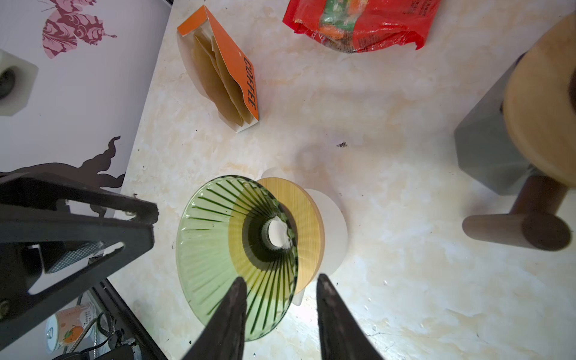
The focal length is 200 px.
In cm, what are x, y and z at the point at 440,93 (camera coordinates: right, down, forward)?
(17.3, -7.8, 21.6)

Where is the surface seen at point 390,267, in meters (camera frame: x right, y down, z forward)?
(0.119, 0.097, 0.216)

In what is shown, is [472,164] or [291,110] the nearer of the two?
[472,164]

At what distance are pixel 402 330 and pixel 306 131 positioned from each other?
0.778ft

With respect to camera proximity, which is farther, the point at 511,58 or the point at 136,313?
the point at 136,313

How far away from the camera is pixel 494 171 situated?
0.158 m

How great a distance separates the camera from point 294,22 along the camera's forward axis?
0.283 meters

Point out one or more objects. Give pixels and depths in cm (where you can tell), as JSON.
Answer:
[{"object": "coffee filters", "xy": [215, 78], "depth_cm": 29.0}, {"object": "white cup", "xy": [333, 230]}]

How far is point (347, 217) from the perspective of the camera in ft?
0.803

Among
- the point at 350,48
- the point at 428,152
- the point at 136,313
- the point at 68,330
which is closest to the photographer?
the point at 428,152

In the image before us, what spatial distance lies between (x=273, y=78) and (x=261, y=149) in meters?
0.113

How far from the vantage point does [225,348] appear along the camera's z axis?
2.44 inches

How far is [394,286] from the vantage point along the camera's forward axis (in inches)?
8.35

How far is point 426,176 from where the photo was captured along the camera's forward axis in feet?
0.696

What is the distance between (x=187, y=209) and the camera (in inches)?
5.91

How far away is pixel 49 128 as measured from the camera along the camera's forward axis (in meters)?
0.453

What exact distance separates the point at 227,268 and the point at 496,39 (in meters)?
0.330

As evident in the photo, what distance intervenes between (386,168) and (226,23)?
40.5 centimetres
